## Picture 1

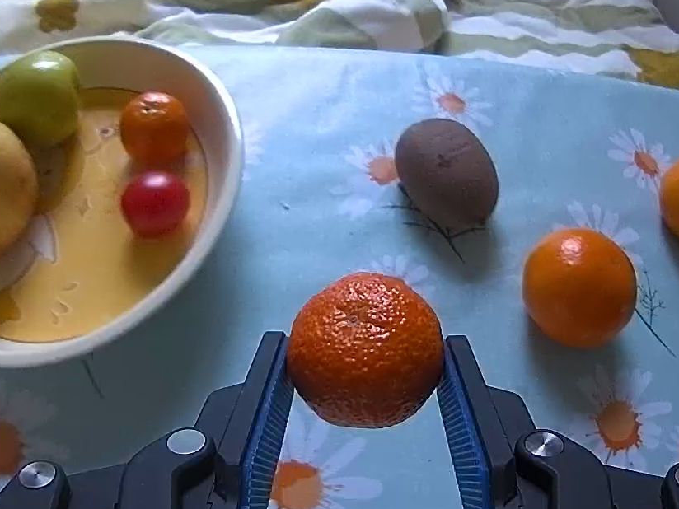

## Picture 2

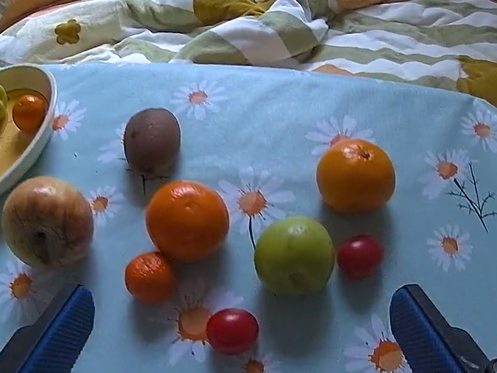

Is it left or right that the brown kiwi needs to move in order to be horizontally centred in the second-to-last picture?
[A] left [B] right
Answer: A
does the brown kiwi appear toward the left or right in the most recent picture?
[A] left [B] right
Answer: A
